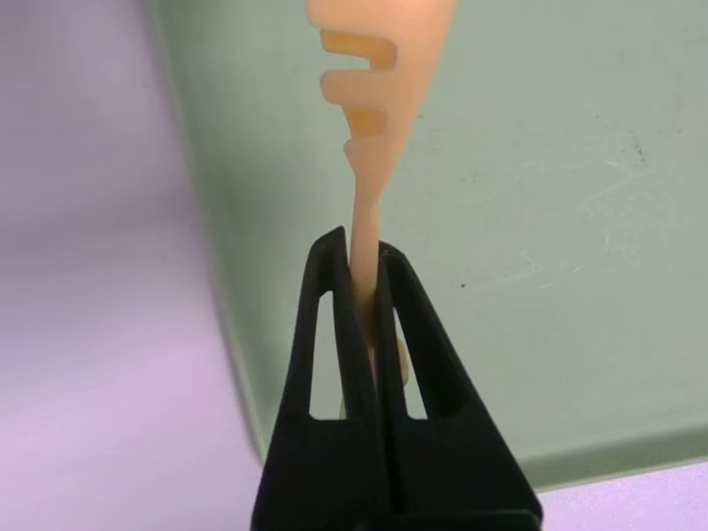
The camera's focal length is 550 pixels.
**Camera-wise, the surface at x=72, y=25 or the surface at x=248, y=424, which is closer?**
The surface at x=72, y=25

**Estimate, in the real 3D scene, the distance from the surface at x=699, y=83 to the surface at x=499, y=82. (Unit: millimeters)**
Around 71mm

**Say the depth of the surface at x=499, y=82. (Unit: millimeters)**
Around 192mm

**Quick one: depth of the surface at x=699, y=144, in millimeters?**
Around 203mm

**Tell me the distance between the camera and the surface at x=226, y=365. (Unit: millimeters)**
Around 207mm

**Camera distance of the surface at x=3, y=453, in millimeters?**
Around 207mm

